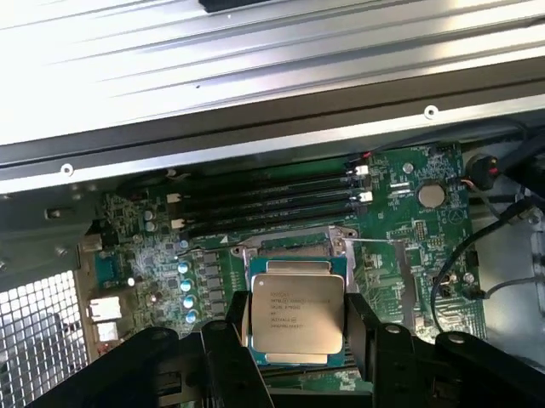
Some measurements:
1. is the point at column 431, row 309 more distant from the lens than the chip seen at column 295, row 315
Yes.
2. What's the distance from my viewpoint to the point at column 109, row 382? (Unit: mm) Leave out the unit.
77
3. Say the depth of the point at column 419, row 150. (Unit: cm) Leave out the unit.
27.2
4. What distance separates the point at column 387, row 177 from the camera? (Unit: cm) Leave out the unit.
27.3
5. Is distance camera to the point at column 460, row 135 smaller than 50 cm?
Yes.
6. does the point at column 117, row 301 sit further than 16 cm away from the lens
Yes.
